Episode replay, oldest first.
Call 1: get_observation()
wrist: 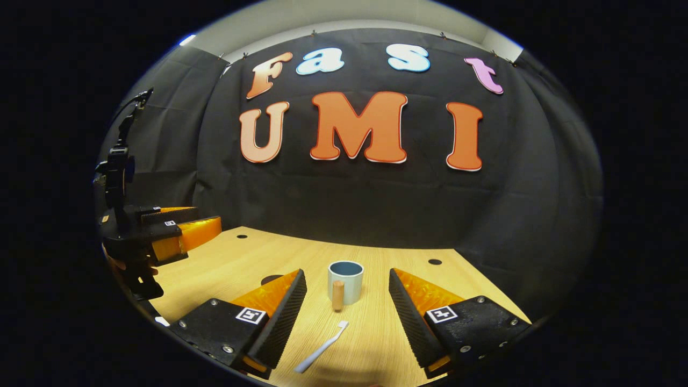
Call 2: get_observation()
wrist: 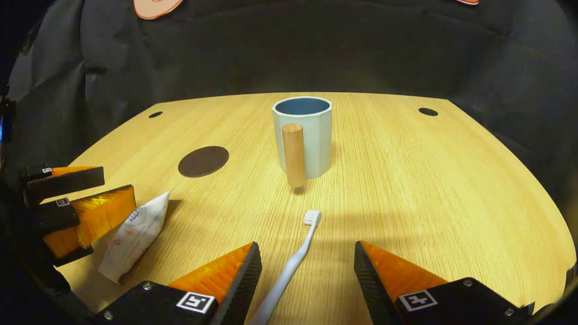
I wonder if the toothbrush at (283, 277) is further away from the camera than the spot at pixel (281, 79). nope
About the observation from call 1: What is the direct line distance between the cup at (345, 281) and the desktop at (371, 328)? 12.4cm
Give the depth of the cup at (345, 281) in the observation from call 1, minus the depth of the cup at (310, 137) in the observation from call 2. 4.7cm
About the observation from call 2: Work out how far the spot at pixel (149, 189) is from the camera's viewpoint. 30.1cm
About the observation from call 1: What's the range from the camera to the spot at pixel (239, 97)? 70.3cm
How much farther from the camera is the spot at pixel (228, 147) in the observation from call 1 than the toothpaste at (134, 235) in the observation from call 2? 59.7cm
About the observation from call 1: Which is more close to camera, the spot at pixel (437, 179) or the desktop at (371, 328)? the desktop at (371, 328)
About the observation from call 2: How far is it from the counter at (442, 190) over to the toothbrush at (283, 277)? 23.0cm
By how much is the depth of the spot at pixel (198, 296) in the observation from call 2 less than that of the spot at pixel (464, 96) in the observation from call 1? 38.4cm
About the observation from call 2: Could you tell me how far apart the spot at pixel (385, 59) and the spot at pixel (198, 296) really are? 65.8cm
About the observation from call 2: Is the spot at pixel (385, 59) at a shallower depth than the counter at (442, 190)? nope
